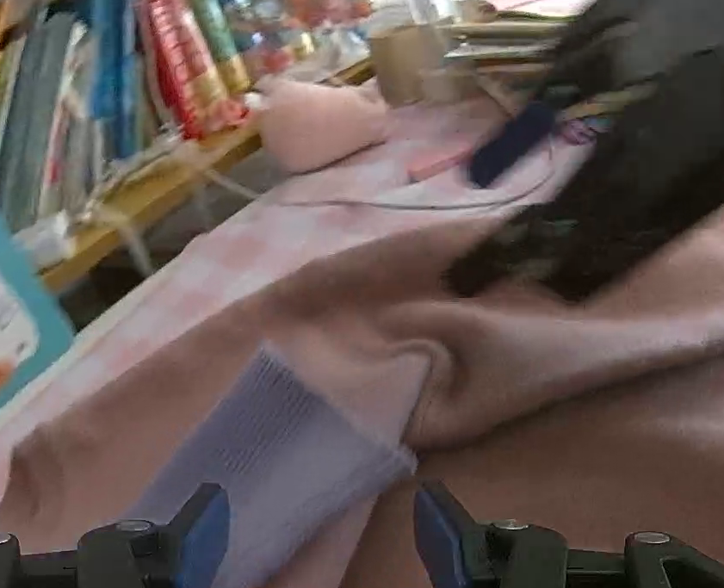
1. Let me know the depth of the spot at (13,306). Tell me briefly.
14.7 inches from the camera.
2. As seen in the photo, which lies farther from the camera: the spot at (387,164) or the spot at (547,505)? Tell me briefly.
The spot at (387,164), by depth.
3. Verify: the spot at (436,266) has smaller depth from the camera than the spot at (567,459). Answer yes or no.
No.
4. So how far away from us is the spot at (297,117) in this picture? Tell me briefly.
Close to 19.8 inches.
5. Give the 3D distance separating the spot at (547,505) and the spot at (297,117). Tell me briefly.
15.3 inches or so.
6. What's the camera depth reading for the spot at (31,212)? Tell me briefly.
Somewhere near 17.8 inches.
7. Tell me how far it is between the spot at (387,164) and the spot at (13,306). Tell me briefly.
Best guess: 11.4 inches.
